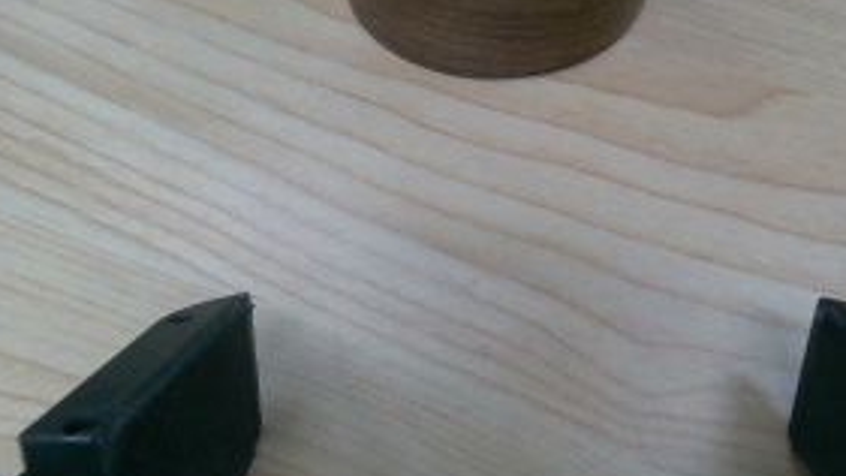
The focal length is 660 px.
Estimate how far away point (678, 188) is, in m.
0.12
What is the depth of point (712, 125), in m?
0.13
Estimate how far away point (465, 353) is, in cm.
10.9
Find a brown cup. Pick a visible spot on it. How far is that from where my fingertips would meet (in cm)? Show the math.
Where the fingertips would meet: pixel (511, 342), depth ≈ 11.2 cm
Brown cup: pixel (486, 10), depth ≈ 12.1 cm
Forward = object depth - fingertip depth = 12.1 - 11.2 = 0.9 cm
Right of the fingertips ≈ -0.4 cm
Down from the fingertips ≈ -6.1 cm
Total distance = sqrt(forward^2 + right^2 + down^2) = sqrt(0.9^2 + (-0.4)^2 + (-6.1)^2) = 6.2 cm
